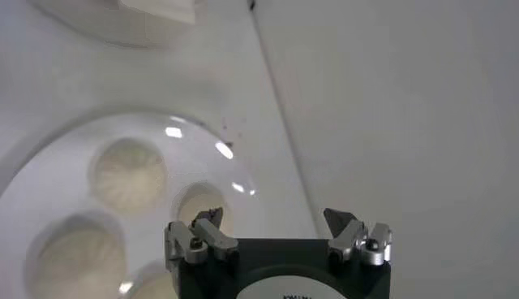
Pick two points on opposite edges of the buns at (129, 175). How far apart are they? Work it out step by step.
Actual span ~ 8.2 cm
Edge pixels: (100, 156), (159, 195)
Span in pixels = sqrt((159 - 100)**2 + (195 - 156)**2) = 71 px
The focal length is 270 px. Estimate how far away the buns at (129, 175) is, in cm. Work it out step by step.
Distance = focal length * actual span / span in pixels = 270 * 8.2 / 71 = 31.2 cm
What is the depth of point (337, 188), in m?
0.502
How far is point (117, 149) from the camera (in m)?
0.315
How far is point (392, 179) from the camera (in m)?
0.425
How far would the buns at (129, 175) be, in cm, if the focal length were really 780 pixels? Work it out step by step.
Distance = focal length * actual span / span in pixels = 780 * 8.2 / 71 = 90.1 cm
